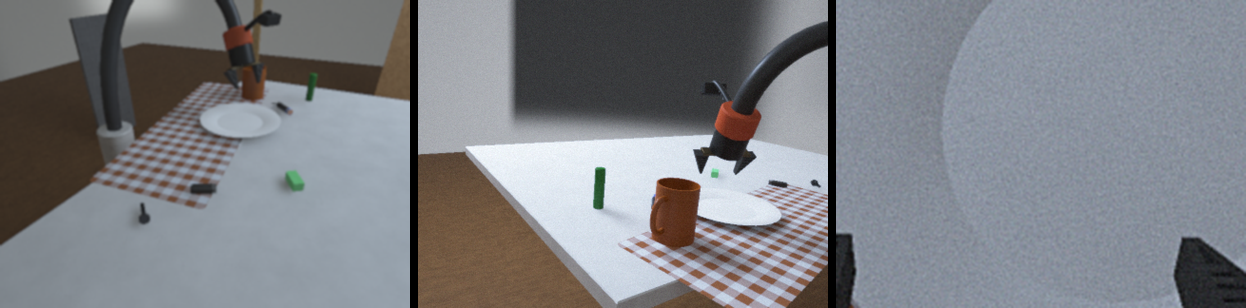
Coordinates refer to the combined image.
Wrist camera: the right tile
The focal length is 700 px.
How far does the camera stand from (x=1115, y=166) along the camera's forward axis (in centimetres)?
25.0

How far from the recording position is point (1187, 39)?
0.246 m

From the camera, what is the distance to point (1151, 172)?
252mm

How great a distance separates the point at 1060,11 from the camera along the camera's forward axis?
240 mm

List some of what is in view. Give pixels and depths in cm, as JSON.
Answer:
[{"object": "plate", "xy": [1127, 86], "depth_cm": 24.6}]
